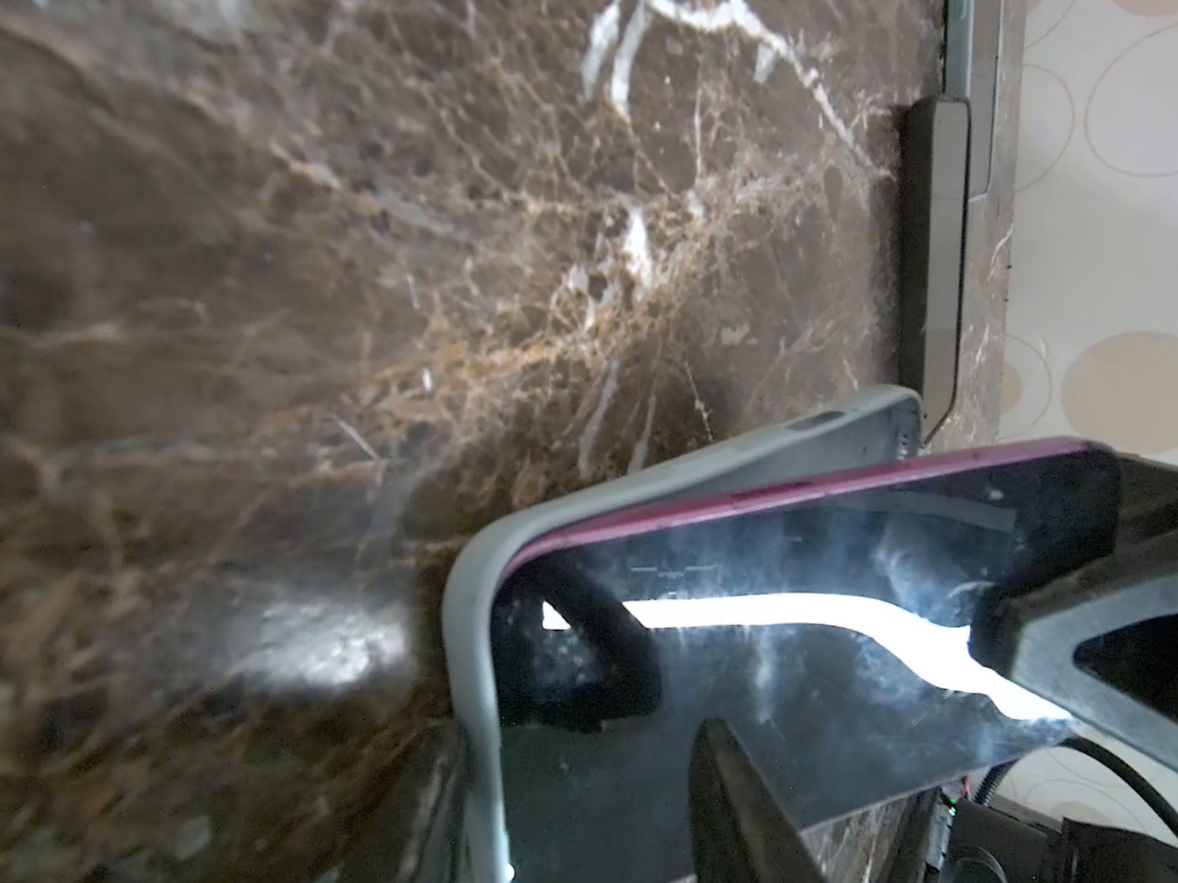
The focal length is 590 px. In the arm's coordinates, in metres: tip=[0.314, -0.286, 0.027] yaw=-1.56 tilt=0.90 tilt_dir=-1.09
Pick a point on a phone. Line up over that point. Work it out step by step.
Phone: pixel (774, 609)
Spot straight below the gripper: (555, 749)
Gap right in the image ≈ 0.038 m
Gap up in the image ≈ 0.016 m
Image right, in the arm's axes = (cos(yaw), sin(yaw)) = (cos(-1.56), sin(-1.56)) = (0.011, -1.000)
Image up, in the arm's axes = (-sin(yaw), cos(yaw)) = (1.000, 0.011)
Move = gap right · image right + gap up · image up = 0.038 · (0.011, -1.000) + 0.016 · (1.000, 0.011) = (0.016, -0.038) m
Target = tip + move = (0.314, -0.286) + (0.016, -0.038) = (0.330, -0.324) m
Distance to move = √(0.016² + (-0.038)²) = 0.041 m
Already lined up (within 0.02 m)? 0.041 ≥ 0.02, so no
